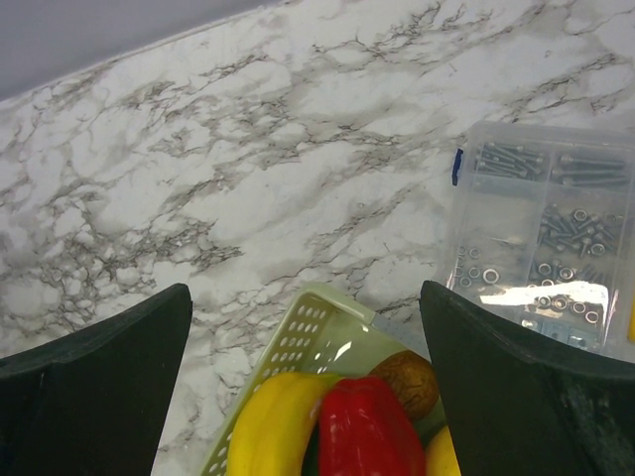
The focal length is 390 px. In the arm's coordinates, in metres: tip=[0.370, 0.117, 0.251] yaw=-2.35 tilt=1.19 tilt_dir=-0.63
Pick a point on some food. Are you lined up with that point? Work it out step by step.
Food: pixel (359, 431)
Where the gripper would land if lowered vertically: (383, 321)
Gap right in the picture ≈ -0.017 m
Gap up in the picture ≈ -0.071 m
Picture right, in the arm's axes = (cos(yaw), sin(yaw)) = (cos(-2.35), sin(-2.35)) = (-0.703, -0.711)
Picture up, in the arm's axes = (-sin(yaw), cos(yaw)) = (0.711, -0.703)
Move = gap right × picture right + gap up × picture up = -0.017 × (-0.703, -0.711) + (-0.071) × (0.711, -0.703) = (-0.039, 0.062) m
New position = tip + move = (0.370, 0.117) + (-0.039, 0.062) = (0.331, 0.179) m
Length of the move = √((-0.039)² + 0.062²) = 0.073 m
Lined up (within 0.02 m)? 0.073 ≥ 0.02, so no
